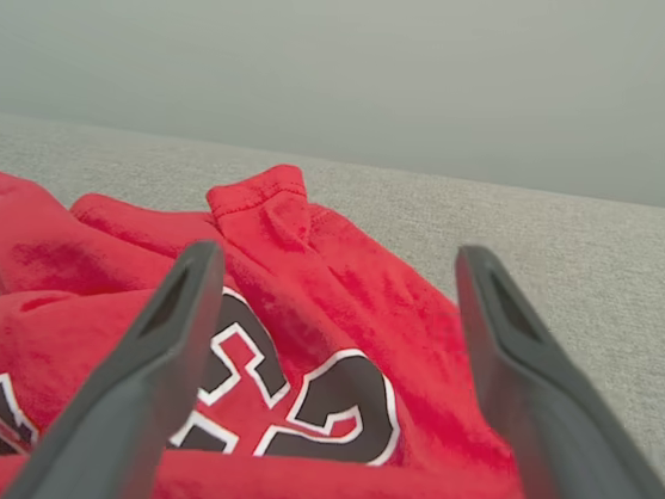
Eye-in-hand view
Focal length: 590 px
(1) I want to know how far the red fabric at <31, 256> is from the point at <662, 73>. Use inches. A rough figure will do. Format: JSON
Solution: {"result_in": 21}
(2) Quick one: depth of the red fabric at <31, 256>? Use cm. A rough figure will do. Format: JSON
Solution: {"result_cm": 24}
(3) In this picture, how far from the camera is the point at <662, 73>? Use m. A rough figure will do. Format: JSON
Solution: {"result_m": 0.52}
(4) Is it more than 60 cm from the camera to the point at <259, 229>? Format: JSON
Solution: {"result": false}
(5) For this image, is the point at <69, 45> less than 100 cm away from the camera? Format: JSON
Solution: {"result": true}
